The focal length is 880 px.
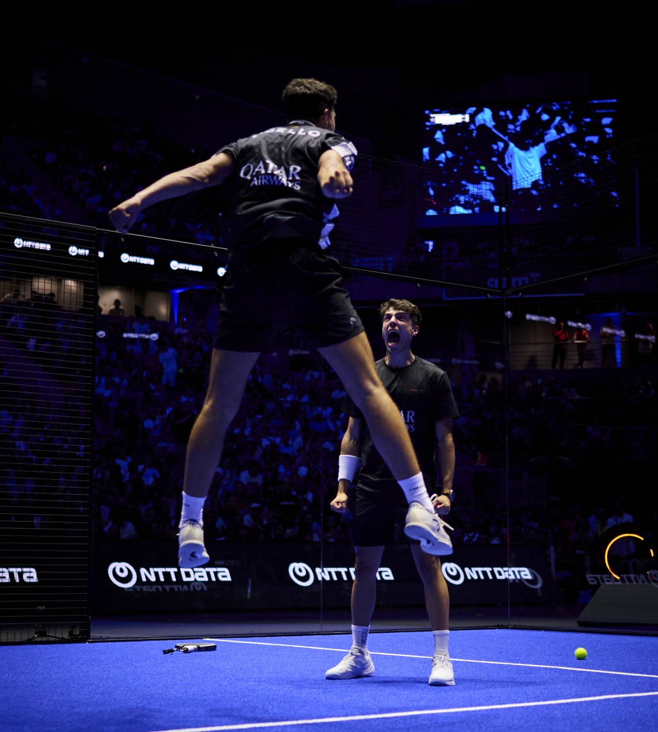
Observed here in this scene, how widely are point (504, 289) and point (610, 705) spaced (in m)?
5.39

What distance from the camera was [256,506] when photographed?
1153 cm

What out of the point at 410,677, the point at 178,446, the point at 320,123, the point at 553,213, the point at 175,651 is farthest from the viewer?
the point at 178,446

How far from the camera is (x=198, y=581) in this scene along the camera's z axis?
27.6 ft

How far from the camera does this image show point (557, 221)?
27.0 feet

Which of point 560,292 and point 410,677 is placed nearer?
point 410,677

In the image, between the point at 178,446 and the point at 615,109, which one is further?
the point at 615,109

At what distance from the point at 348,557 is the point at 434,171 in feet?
12.4

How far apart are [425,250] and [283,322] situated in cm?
513

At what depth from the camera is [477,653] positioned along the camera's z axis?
217 inches

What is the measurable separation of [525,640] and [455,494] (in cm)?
396

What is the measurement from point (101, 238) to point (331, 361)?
10.8 meters

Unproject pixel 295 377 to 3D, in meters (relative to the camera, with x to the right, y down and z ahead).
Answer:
(-0.53, 0.19, 14.03)

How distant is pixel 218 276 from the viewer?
16281 millimetres

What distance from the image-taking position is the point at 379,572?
29.6 feet

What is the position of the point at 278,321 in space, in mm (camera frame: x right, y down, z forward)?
(-183, -162, 3207)

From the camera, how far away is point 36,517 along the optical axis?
10.8 meters

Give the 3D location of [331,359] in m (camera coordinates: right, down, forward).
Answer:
(0.01, -0.02, 3.18)

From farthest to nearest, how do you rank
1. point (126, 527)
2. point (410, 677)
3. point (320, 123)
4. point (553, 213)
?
point (126, 527) > point (553, 213) > point (410, 677) > point (320, 123)

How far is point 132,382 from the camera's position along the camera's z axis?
1304 cm

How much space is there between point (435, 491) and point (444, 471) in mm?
127

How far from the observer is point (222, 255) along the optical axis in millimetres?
7613

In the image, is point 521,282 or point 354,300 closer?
point 521,282
